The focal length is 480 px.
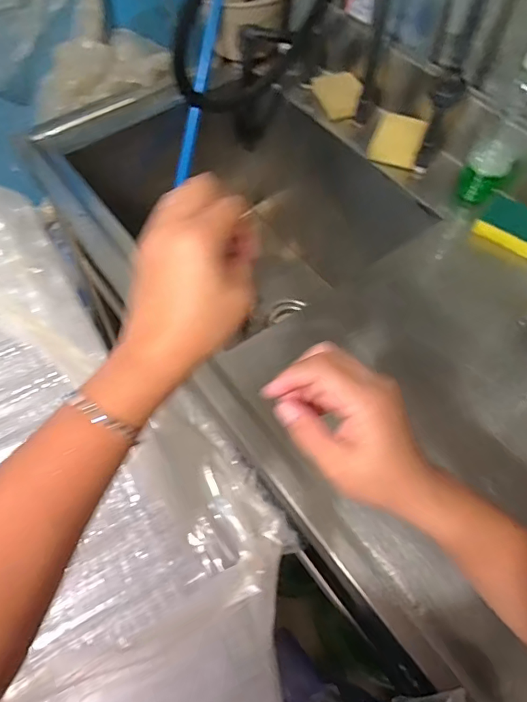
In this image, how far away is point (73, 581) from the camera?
39.4 cm

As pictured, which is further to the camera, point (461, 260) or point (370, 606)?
point (461, 260)

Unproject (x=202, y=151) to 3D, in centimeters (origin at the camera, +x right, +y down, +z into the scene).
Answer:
(-14.4, -45.5, 115.3)

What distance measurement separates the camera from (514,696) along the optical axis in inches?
19.14

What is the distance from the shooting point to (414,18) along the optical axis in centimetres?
88.7

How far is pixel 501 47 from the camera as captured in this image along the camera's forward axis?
2.872 feet

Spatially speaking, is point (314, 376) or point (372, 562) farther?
point (372, 562)

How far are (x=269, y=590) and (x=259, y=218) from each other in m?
1.051

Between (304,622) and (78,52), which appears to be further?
(304,622)

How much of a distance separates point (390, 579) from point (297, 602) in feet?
2.557

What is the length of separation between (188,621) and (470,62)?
3.287 ft

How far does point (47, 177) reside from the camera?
0.887m

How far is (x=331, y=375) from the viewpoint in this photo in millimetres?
305

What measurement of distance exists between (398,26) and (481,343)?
1.995ft

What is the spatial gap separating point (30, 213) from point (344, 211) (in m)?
0.606

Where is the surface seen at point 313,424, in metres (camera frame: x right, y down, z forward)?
(0.032, 0.049, 0.313)

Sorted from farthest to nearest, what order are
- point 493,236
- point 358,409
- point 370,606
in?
point 493,236 > point 370,606 > point 358,409

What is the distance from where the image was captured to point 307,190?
1.045 m

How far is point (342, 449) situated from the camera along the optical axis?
0.305m

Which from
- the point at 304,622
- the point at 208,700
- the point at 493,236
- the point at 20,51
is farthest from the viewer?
the point at 304,622

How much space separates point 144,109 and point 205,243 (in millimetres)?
776

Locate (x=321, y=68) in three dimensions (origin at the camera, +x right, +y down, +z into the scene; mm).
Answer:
(114, -563, 1035)

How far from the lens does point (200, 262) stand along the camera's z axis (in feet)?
0.931
